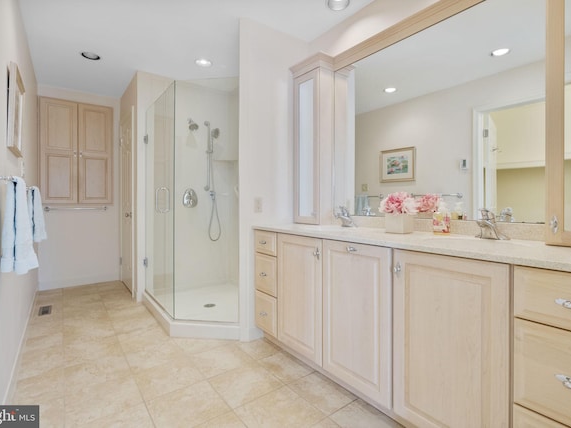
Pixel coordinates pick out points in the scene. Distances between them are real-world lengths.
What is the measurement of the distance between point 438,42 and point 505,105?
0.59 meters

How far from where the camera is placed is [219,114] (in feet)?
10.0

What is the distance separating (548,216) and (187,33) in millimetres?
2825

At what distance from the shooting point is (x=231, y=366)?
196 centimetres

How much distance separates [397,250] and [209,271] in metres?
2.38

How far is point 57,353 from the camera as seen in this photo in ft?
7.01

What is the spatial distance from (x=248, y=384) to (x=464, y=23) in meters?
2.40

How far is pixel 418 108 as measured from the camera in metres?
1.89

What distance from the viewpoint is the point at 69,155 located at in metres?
3.74

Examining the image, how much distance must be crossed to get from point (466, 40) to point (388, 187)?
93cm

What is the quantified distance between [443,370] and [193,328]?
73.7 inches

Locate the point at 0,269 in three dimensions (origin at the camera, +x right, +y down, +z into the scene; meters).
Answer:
(-1.35, 0.26, 1.43)

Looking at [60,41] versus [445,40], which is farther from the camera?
[60,41]

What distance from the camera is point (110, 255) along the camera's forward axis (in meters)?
4.14

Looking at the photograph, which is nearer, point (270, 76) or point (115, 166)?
point (270, 76)

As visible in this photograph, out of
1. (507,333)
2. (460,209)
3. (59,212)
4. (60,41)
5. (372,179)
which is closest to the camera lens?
(507,333)

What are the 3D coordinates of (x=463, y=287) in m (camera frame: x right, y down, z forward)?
(0.66, 0.27, 1.09)

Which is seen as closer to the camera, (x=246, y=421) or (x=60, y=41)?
(x=246, y=421)

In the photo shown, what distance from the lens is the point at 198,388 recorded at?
172 cm

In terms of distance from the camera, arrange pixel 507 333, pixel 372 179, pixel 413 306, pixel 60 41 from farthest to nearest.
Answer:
pixel 60 41, pixel 372 179, pixel 413 306, pixel 507 333

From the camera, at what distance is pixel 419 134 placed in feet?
6.19

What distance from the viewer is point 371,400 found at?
1.53 m

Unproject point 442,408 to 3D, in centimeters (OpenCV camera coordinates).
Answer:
(62, 77, 116)
